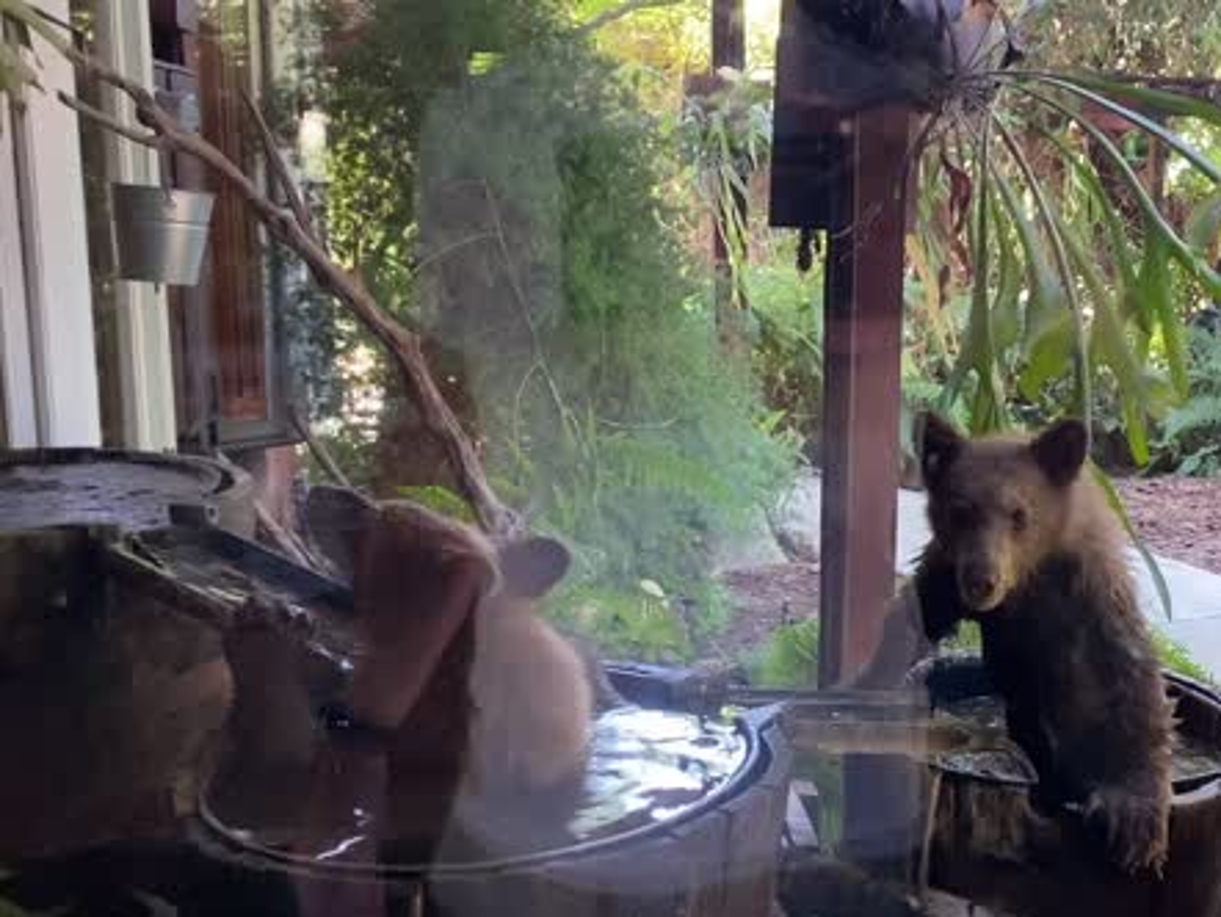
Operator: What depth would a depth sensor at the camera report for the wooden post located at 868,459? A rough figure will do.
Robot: 418 cm
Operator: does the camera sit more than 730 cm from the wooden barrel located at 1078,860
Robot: no
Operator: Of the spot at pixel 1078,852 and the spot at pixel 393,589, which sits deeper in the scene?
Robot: the spot at pixel 1078,852
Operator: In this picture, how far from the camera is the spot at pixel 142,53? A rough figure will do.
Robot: 469 cm
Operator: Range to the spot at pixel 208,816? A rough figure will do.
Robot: 287 cm
